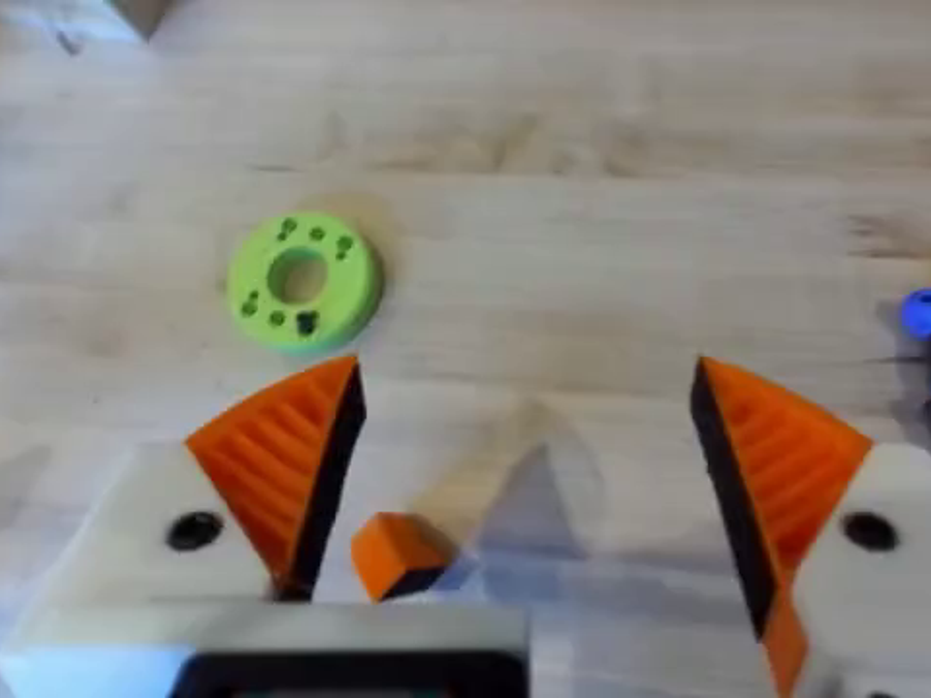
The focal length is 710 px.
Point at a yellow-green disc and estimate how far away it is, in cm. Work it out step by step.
Location: (305, 326)
Endpoints: (233, 258), (374, 305)
Size in the image = sqrt((374 - 233)**2 + (305 - 258)**2) = 149 px
Real size ~ 9.3 cm
Distance = focal length * real size / size in the image = 710 * 9.3 / 149 = 44.3 cm
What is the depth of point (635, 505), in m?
0.38
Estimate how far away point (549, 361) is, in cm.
40.5
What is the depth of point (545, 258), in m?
0.42
